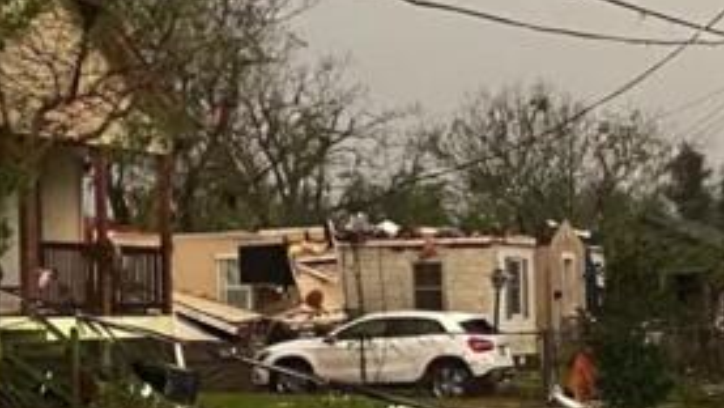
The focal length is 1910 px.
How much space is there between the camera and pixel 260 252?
1694 inches

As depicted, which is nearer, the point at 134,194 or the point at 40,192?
the point at 40,192

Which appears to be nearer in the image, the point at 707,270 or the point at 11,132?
the point at 11,132

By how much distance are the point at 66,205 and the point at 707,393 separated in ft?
40.3

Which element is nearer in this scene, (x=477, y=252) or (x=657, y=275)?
(x=657, y=275)

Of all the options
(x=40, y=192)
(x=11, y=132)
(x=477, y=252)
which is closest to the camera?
(x=11, y=132)

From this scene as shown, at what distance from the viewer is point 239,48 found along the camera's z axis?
37.5 m

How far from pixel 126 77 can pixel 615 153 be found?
37647 millimetres

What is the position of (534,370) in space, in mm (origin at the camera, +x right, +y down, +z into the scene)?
(3824, 3684, 42224)

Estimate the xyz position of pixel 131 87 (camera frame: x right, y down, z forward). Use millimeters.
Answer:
(-3367, -1706, 28382)

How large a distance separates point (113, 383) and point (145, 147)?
3640 mm

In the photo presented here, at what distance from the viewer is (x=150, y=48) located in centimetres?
2891

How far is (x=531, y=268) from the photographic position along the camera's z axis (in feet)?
152

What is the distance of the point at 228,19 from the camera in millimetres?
42044

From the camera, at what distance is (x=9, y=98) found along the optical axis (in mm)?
28262

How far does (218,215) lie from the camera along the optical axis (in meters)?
55.0

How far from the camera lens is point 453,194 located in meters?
63.4

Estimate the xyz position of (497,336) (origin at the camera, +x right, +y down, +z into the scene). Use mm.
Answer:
(2605, 2533, 36560)

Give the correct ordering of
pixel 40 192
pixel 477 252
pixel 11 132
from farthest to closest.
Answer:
pixel 477 252 > pixel 40 192 > pixel 11 132

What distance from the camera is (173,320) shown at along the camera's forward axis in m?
35.3

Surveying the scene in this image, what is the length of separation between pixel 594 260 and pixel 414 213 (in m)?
12.5

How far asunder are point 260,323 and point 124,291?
21.9 feet

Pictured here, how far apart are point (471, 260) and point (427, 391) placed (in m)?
8.01
